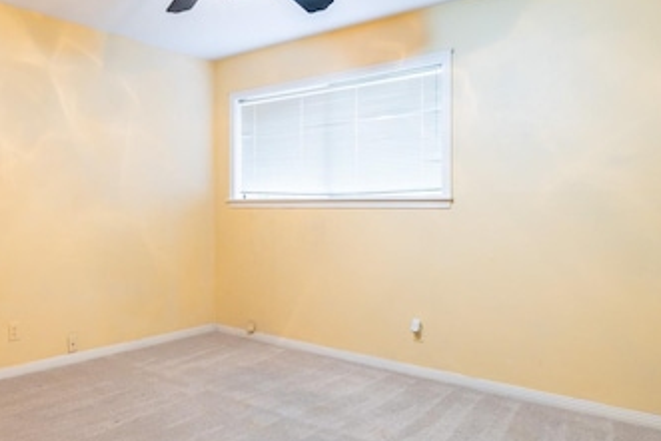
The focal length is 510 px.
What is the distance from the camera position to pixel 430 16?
3567mm

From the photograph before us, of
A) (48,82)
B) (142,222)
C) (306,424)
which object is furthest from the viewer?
(142,222)

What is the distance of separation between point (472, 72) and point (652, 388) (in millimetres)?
2011

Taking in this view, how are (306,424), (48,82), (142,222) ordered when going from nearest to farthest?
(306,424) → (48,82) → (142,222)

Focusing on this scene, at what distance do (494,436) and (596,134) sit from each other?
1720 millimetres

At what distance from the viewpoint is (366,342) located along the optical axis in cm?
385

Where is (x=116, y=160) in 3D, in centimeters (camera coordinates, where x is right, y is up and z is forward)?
(-170, 48, 378)

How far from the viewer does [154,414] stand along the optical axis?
8.92ft

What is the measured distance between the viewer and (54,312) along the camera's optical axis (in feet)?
11.1

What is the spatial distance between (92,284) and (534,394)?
9.95ft

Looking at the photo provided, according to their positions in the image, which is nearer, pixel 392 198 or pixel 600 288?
pixel 600 288

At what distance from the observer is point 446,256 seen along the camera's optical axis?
357cm

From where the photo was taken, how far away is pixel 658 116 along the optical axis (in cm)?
299

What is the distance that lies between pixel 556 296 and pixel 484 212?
622 millimetres

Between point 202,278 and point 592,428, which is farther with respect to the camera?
point 202,278

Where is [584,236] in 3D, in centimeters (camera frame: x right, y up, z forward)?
(136, -8, 318)

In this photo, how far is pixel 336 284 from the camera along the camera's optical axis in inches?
157

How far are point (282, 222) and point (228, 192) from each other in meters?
0.67

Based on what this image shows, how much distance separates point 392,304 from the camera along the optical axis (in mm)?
3748

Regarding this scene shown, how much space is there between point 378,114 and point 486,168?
0.88 meters

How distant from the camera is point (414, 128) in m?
3.72

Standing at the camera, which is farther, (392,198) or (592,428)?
(392,198)

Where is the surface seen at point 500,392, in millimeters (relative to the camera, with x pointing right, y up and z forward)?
(982, -1042, 3387)
